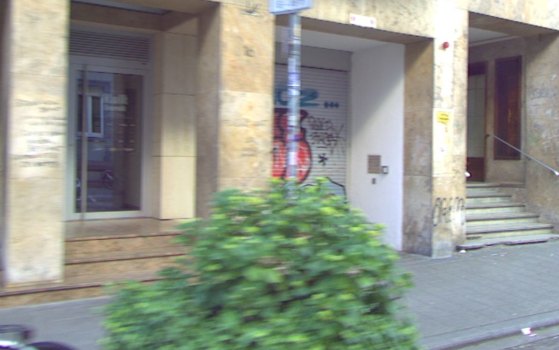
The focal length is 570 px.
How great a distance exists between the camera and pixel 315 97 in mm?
9050

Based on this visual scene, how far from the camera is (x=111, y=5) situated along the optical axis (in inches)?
284

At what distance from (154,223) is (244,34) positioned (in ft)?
9.58

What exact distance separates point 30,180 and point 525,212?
27.4ft

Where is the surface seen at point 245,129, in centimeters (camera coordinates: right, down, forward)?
(-39, -50, 635)

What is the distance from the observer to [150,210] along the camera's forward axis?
784 cm

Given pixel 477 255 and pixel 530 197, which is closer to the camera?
pixel 477 255

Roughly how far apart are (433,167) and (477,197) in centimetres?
271

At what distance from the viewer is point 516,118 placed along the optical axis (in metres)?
10.6

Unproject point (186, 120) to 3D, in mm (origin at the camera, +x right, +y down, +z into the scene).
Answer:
(-1291, -732, 7805)

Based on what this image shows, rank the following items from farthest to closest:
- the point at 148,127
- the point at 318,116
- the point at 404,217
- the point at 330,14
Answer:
the point at 318,116, the point at 404,217, the point at 148,127, the point at 330,14

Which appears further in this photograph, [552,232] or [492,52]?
[492,52]

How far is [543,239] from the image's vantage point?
9.37 meters

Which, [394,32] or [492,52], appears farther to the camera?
[492,52]

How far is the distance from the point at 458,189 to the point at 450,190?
0.12 meters

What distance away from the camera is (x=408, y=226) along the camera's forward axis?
831 centimetres

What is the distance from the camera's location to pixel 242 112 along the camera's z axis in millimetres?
6316

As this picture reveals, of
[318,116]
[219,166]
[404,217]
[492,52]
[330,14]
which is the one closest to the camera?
[219,166]

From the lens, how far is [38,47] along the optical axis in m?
5.08

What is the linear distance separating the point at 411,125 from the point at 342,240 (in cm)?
214

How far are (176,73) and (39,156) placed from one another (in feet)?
9.57

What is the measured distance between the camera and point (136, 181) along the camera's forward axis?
7784mm

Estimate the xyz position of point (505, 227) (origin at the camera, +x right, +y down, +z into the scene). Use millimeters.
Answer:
(3687, 817, 9508)
